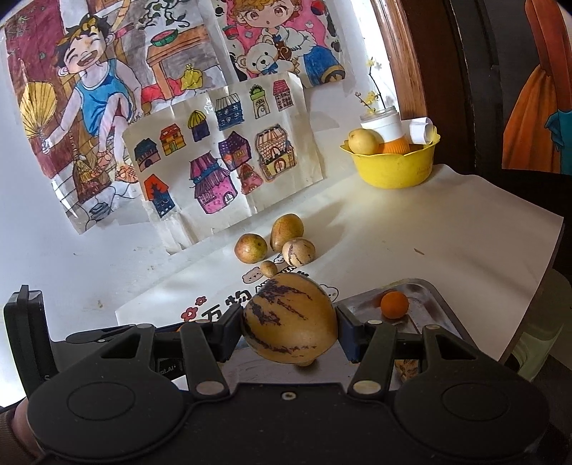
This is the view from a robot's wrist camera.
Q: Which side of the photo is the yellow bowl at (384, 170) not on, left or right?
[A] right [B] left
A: B
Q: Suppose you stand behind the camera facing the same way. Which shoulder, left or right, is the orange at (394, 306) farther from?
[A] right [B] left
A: B
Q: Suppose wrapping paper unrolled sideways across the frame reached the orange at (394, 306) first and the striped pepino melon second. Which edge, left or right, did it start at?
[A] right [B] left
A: A
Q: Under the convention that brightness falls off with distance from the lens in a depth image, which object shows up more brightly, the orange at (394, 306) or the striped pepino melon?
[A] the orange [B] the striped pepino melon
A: B
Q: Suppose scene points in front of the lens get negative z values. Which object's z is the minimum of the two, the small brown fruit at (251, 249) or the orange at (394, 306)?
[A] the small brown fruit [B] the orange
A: A
